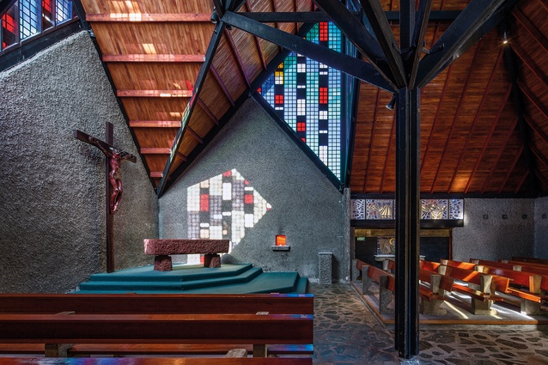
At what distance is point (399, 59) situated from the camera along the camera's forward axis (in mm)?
3682

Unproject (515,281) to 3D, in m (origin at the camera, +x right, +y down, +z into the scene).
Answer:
(4.30, 1.76, 5.95)

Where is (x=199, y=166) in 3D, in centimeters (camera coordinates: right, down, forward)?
(-222, -49, 1000)

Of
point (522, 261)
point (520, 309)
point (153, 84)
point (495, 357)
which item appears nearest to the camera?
point (495, 357)

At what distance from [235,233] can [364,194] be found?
4.12m

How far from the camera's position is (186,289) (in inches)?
257

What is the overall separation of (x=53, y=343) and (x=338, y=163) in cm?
859

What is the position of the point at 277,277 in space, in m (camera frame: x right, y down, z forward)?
(0.10, 2.43, 8.53)

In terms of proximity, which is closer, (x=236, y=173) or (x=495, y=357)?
(x=495, y=357)

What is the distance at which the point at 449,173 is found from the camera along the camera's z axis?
9.77 m

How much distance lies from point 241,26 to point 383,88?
9.32 ft

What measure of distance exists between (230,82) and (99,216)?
460cm

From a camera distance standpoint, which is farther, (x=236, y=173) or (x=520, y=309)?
(x=236, y=173)

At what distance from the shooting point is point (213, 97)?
8.67 meters

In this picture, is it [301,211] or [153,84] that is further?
[301,211]

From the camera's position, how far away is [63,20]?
6.30 metres

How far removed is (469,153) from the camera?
9.23 meters

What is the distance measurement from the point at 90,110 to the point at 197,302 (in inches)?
220

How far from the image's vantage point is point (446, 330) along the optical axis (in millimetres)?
5188

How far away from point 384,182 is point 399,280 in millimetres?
6656

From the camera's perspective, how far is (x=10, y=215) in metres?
4.91

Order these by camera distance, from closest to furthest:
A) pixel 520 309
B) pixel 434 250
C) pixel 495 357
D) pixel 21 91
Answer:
pixel 495 357 → pixel 21 91 → pixel 520 309 → pixel 434 250

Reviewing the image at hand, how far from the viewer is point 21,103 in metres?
5.14
